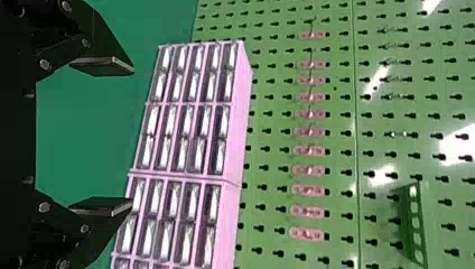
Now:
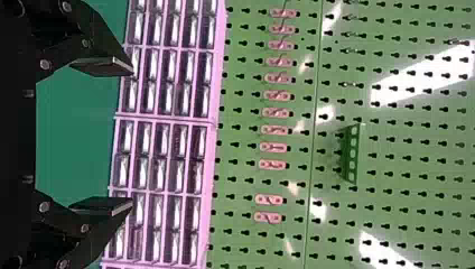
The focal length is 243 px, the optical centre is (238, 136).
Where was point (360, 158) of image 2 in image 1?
[427, 230]
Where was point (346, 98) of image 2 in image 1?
[397, 150]
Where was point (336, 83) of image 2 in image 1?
[381, 133]
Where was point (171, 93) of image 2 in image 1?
[186, 149]
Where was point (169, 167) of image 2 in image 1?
[177, 232]
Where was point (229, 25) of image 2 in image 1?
[254, 81]
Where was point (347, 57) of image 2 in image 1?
[392, 104]
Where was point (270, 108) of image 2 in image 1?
[301, 164]
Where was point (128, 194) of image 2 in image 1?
[130, 263]
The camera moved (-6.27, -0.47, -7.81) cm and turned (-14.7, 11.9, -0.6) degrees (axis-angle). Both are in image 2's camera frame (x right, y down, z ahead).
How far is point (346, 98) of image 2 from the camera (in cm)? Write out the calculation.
Same point in image 1: (397, 150)
Lens distortion: small
Corrected for the turn = (397, 150) rotated by (14.7, -11.9, 0.6) degrees = (335, 90)
Parallax in x = 335 - 346 = -11 px
Pixels from centre = 335 - 238 = 97 px
Depth = (focal length * move right - pixels from centre * move ahead) / parallax = (243 * (-6.27) - 97 * (-7.81)) / (-11) = (-1523.61 - (-757.57)) / (-11) = -766.04 / (-11) = 69.6 cm
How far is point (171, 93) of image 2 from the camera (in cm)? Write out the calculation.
Same point in image 1: (186, 149)
Lens distortion: small
Corrected for the turn = (186, 149) rotated by (14.7, -11.9, 0.6) degrees = (128, 83)
Parallax in x = 128 - 171 = -43 px
Pixels from centre = 128 - 238 = -110 px
Depth = (focal length * move right - pixels from centre * move ahead) / parallax = (243 * (-6.27) - (-110) * (-7.81)) / (-43) = (-1523.61 - 859.1) / (-43) = -2382.71 / (-43) = 55.4 cm
